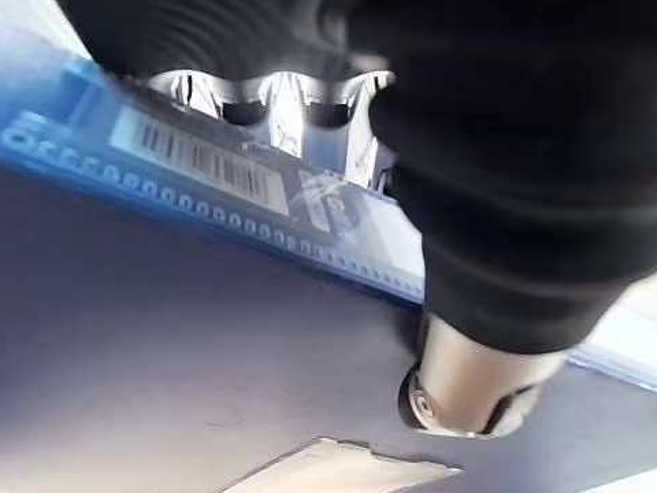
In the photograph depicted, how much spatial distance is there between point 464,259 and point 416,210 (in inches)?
0.43

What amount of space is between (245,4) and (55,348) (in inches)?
3.40

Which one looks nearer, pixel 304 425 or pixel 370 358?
pixel 370 358

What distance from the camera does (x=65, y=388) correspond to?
0.109 meters

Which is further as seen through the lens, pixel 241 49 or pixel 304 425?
pixel 304 425

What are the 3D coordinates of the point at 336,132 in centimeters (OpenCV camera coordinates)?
(0.2, -3.3, 12.5)

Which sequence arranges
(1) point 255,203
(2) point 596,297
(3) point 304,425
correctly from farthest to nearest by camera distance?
(3) point 304,425
(1) point 255,203
(2) point 596,297

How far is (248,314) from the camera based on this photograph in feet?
0.296

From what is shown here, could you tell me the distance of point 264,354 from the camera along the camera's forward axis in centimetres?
10.1

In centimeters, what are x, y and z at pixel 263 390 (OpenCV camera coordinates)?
(-1.8, 4.1, 11.3)

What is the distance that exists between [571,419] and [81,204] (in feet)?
0.500

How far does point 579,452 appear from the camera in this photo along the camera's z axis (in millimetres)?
153

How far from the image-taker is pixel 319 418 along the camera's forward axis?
0.125 metres

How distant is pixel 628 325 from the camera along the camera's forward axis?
138 millimetres

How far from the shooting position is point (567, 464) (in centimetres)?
16.0

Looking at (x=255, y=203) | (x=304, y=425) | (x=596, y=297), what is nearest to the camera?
(x=596, y=297)

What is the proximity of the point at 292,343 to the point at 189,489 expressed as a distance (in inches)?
4.49

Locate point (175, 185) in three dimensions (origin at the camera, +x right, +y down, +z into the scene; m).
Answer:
(-0.029, -0.012, 0.080)

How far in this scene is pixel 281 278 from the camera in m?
0.083

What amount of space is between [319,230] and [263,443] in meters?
0.085

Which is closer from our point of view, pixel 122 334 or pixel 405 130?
pixel 405 130

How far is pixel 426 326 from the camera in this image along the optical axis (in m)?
0.090

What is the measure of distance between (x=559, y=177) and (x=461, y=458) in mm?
132
